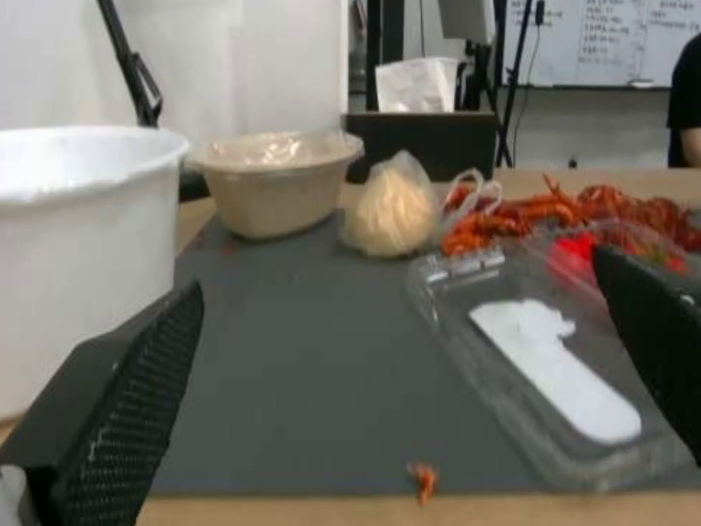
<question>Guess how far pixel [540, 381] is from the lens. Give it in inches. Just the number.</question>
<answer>10.1</answer>
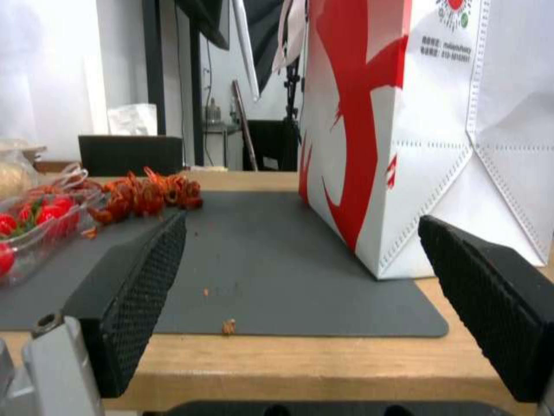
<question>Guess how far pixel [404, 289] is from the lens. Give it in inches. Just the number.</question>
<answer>9.8</answer>
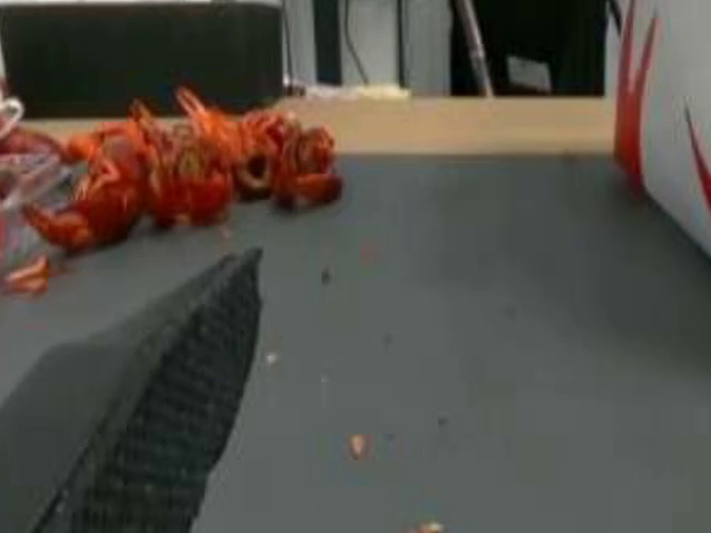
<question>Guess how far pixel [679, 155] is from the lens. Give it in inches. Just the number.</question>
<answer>13.7</answer>
